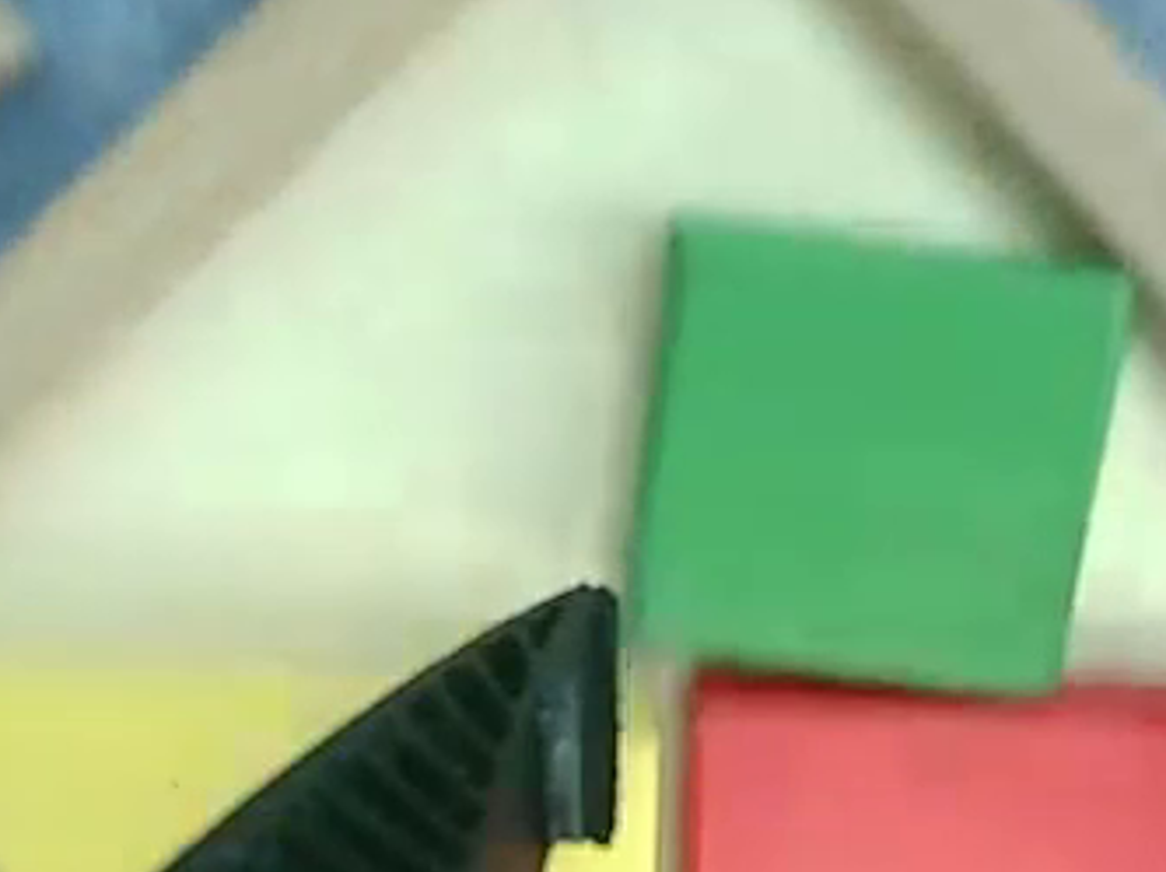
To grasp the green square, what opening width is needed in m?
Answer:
0.035 m
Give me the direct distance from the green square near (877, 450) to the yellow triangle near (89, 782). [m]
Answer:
0.068 m
